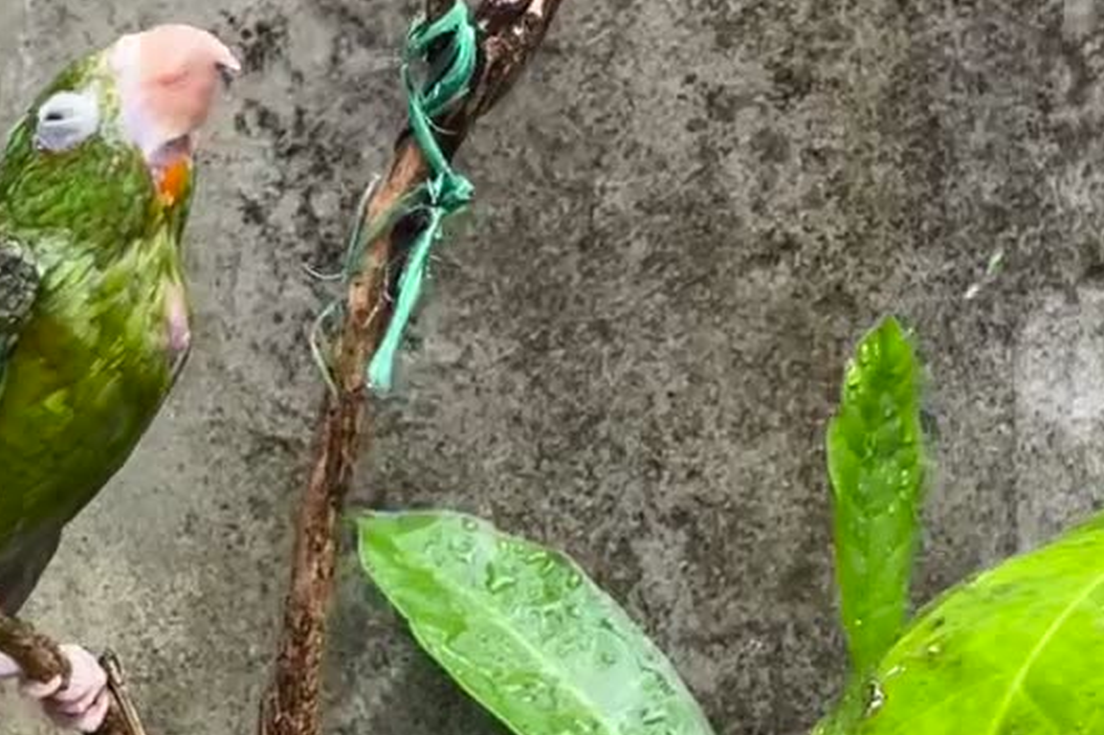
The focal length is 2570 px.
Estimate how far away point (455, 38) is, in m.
0.436
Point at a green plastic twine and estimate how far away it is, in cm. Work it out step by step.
Location: (445, 179)
Opposite edges: (386, 394), (457, 3)
Apparent size = √((457 - 386)² + (394 - 3)²) = 397 px
Actual size ≈ 6.7 cm
Distance from the camera = focal length × actual size / apparent size = 2570 × 6.7 / 397 = 43.4 cm
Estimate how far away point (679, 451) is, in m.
0.576
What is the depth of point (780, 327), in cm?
57.3
